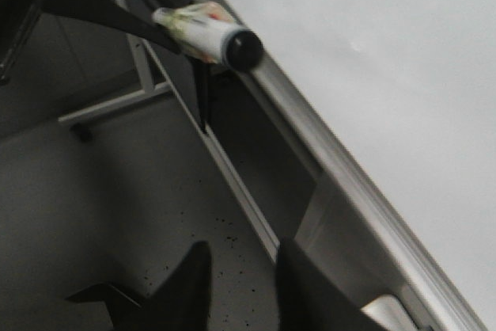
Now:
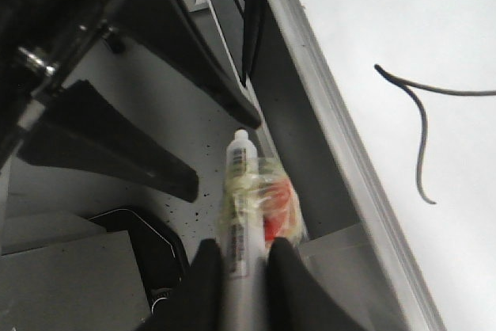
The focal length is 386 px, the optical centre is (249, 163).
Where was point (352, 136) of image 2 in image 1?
[281, 72]
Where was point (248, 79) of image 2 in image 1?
[207, 125]
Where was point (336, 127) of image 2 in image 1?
[268, 69]
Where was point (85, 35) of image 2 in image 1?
moved
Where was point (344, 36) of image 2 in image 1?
[262, 2]
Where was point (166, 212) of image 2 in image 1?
[145, 286]
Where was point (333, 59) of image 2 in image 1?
[257, 22]
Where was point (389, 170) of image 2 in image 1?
[313, 87]
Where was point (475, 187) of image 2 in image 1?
[376, 72]
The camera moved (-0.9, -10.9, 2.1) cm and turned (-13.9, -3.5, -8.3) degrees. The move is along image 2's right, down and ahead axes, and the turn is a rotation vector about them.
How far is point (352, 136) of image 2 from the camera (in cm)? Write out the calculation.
Match in image 1: (281, 72)
Lens distortion: small
With the camera's turn undone = (281, 72) rotated by (13.9, 3.5, 8.3) degrees = (330, -28)
Parallax in y = -28 - 136 = -164 px
Pixels from centre = -28 - 163 = -191 px
Depth = (focal length × move down - pixels from centre × move ahead) / parallax = (386 × (-10.9) - (-191) × 2.1) / (-164) = (-4207.4 - (-401.1)) / (-164) = -3806.3 / (-164) = 23.2 cm
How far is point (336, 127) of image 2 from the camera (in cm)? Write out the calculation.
Match in image 1: (268, 69)
Lens distortion: small
With the camera's turn undone = (268, 69) rotated by (13.9, 3.5, 8.3) degrees = (317, -33)
Parallax in y = -33 - 127 = -160 px
Pixels from centre = -33 - 163 = -196 px
Depth = (focal length × move down - pixels from centre × move ahead) / parallax = (386 × (-10.9) - (-196) × 2.1) / (-160) = (-4207.4 - (-411.6)) / (-160) = -3795.8 / (-160) = 23.7 cm
